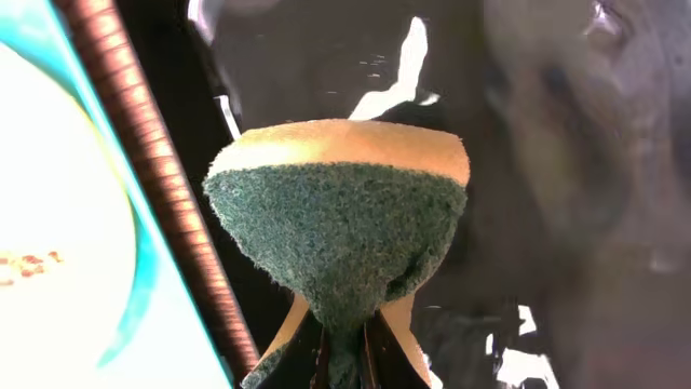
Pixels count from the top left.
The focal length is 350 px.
<question>Could you estimate how far point <199, 129> is from the camera? A rough figure will do. Tell me briefly.</question>
<answer>Point <199, 129> lies at roughly 13 centimeters from the camera.</answer>
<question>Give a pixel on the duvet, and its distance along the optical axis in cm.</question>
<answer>I can't spot any duvet.</answer>
<question>Locate a green-and-yellow sponge and estimate the distance from the camera (cm).</question>
<answer><340, 217>, 7 centimeters</answer>
<question>What's the depth of point <42, 122> in this frame? A rough figure will do. Tell me briefly.</question>
<answer>In camera coordinates, point <42, 122> has a depth of 16 centimeters.</answer>
